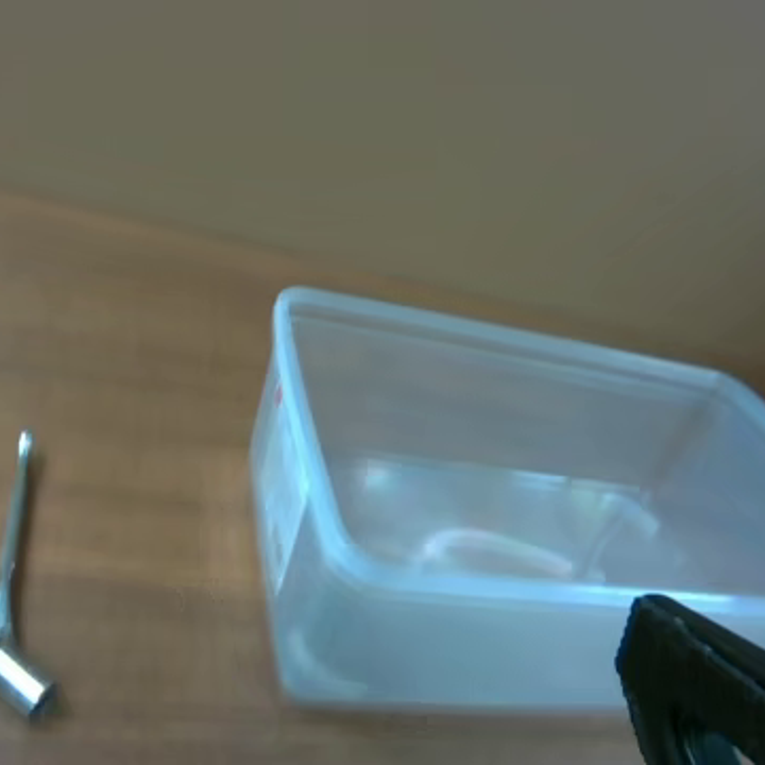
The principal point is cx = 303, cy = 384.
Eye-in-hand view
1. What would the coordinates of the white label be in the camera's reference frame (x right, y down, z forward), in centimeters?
(-0.8, 4.4, 30.3)
